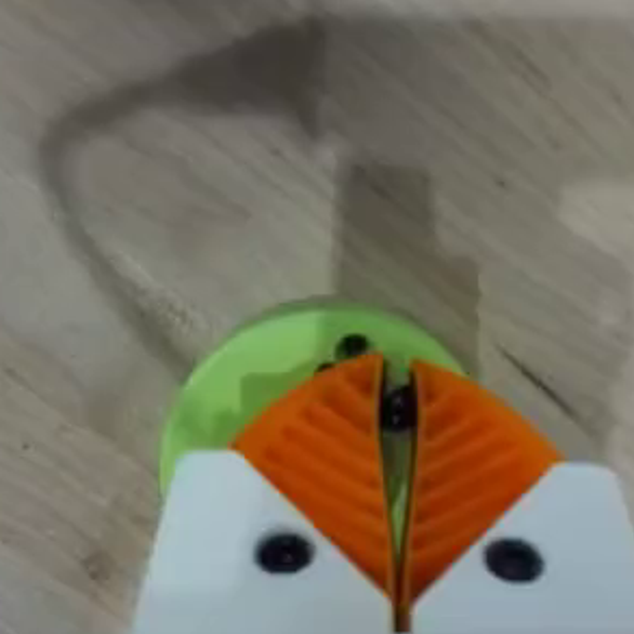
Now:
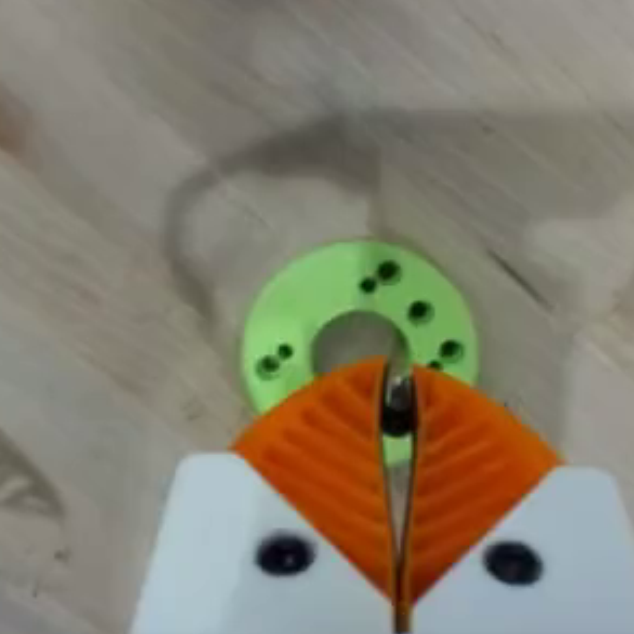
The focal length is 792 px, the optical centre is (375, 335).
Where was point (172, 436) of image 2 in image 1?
[70, 598]
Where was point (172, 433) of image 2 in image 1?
[70, 595]
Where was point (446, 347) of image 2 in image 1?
hidden
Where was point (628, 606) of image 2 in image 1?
on the gripper
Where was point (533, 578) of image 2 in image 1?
on the gripper
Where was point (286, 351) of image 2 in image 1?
hidden
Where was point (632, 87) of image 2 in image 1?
out of view
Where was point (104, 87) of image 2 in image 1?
out of view
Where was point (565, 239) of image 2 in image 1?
[610, 333]
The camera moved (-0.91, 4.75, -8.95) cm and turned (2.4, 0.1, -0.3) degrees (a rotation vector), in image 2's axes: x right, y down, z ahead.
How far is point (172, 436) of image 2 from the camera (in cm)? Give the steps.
In image 1: (70, 598)
Lens distortion: small
With the camera's turn undone = (70, 598) rotated by (-2.4, -0.1, 0.3) degrees = (62, 634)
Disparity in y = 634 − 436 = 198 px
Pixels from centre = 634 − 335 = 299 px
Depth = (focal length × move down − pixels from centre × move ahead) ÷ disparity = (792 × 4.75 − 299 × (-8.95)) ÷ 198 = (3762 − (-2676.05)) ÷ 198 = 6438.05 ÷ 198 = 32.5 cm
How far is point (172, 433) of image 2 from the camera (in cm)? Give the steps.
In image 1: (70, 595)
Lens distortion: small
With the camera's turn undone = (70, 595) rotated by (-2.4, -0.1, 0.3) degrees = (62, 631)
Disparity in y = 631 − 433 = 198 px
Pixels from centre = 631 − 335 = 296 px
Depth = (focal length × move down − pixels from centre × move ahead) ÷ disparity = (792 × 4.75 − 296 × (-8.95)) ÷ 198 = (3762 − (-2649.2)) ÷ 198 = 6411.2 ÷ 198 = 32.4 cm
